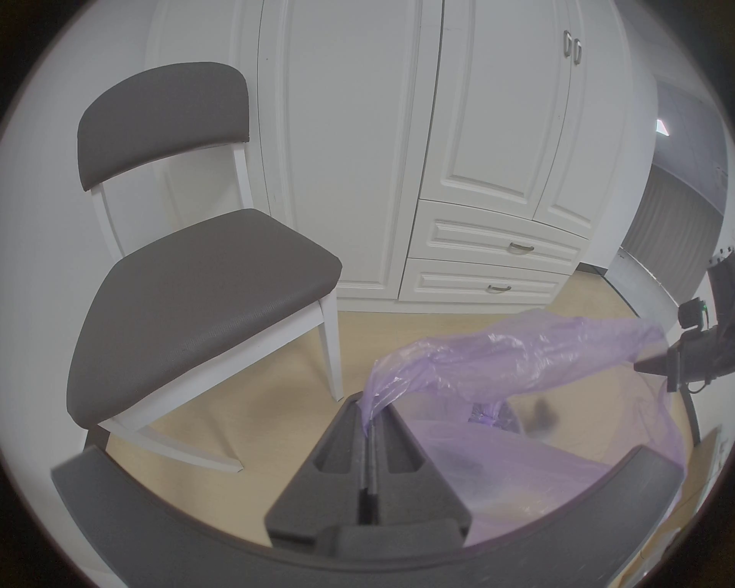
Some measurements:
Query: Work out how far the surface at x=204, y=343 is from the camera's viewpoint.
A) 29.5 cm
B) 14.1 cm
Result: B
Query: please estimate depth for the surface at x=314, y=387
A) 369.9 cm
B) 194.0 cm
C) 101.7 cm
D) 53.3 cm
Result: D
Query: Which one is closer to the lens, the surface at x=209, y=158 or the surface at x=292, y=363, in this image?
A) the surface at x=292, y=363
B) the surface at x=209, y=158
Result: B
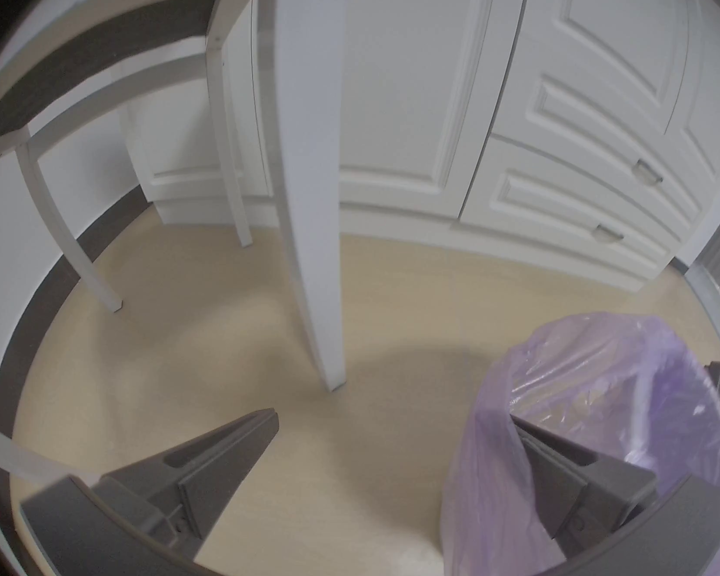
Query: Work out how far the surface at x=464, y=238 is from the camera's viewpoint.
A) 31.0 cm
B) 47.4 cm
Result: B
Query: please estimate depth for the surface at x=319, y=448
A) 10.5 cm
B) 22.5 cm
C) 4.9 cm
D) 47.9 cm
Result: B
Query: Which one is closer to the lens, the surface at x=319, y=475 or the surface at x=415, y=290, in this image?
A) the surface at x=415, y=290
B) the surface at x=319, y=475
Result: B
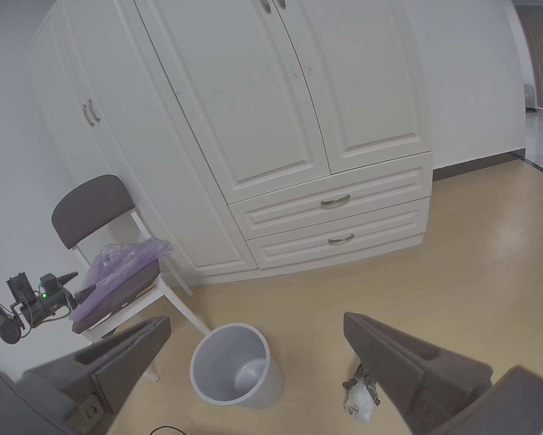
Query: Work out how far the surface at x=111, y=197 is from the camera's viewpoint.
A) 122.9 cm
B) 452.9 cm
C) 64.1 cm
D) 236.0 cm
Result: C
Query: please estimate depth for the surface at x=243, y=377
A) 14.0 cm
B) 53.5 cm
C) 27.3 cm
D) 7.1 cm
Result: B
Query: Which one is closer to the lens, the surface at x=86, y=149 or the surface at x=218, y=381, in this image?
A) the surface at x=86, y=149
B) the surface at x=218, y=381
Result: B
